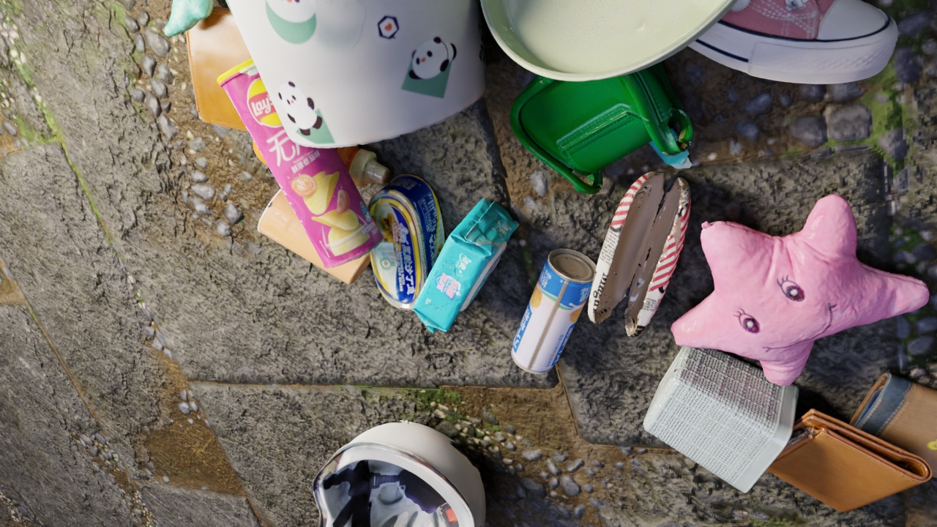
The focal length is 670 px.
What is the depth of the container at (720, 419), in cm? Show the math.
Edge pixels: (664, 375), (784, 448)
Real size ~ 13.7 cm
Size in pixels = sqrt((784 - 664)**2 + (448 - 375)**2) = 140 px
Depth = focal length * real size / size in pixels = 670 * 13.7 / 140 = 65.6 cm
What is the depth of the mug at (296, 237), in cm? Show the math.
Edge pixels: (265, 207), (359, 275)
Real size ~ 13.5 cm
Size in pixels = sqrt((359 - 265)**2 + (275 - 207)**2) = 116 px
Depth = focal length * real size / size in pixels = 670 * 13.5 / 116 = 78.0 cm
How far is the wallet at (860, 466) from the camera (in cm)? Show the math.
Edge pixels: (796, 424), (924, 482)
Real size ~ 13.2 cm
Size in pixels = sqrt((924 - 796)**2 + (482 - 424)**2) = 141 px
Depth = focal length * real size / size in pixels = 670 * 13.2 / 141 = 62.7 cm
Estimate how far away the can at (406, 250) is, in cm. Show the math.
Edge pixels: (404, 174), (410, 309)
Real size ~ 15.0 cm
Size in pixels = sqrt((410 - 404)**2 + (309 - 174)**2) = 135 px
Depth = focal length * real size / size in pixels = 670 * 15.0 / 135 = 74.4 cm
